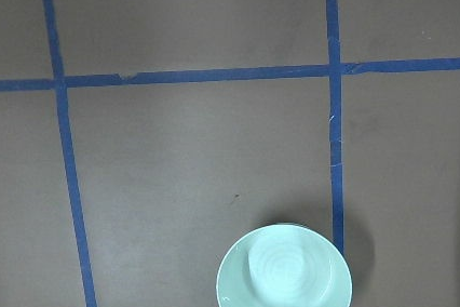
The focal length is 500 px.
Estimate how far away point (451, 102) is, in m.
0.440
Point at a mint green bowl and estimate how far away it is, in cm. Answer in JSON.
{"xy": [283, 288], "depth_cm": 48.3}
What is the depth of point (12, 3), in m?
0.431
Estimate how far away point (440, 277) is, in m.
0.479
